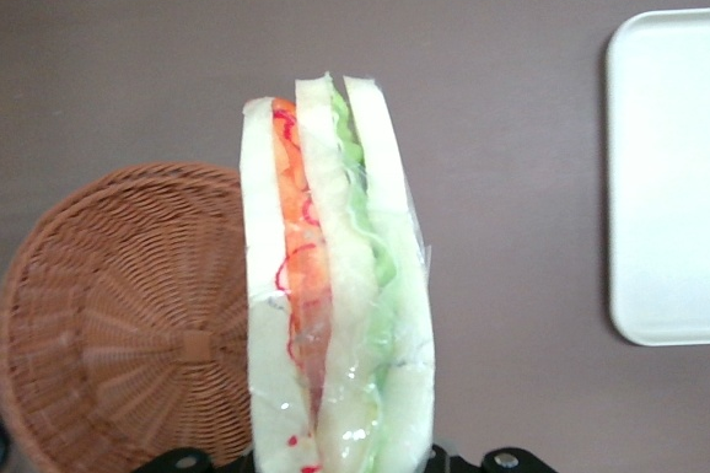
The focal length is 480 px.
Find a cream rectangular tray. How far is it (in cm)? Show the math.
Pixel: (700, 171)
Edges: (695, 10), (695, 344)
Apparent span = 344 - 10 = 334 px
Physical span ≈ 26.9 cm
Distance = focal length × physical span / apparent span = 480 × 26.9 / 334 = 38.7 cm
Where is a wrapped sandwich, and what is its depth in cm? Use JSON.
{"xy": [335, 320], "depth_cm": 10.1}
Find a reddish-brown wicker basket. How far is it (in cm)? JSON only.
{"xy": [124, 324], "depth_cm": 39.6}
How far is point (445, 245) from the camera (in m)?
0.399
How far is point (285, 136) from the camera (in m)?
0.115
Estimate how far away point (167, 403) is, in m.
0.399
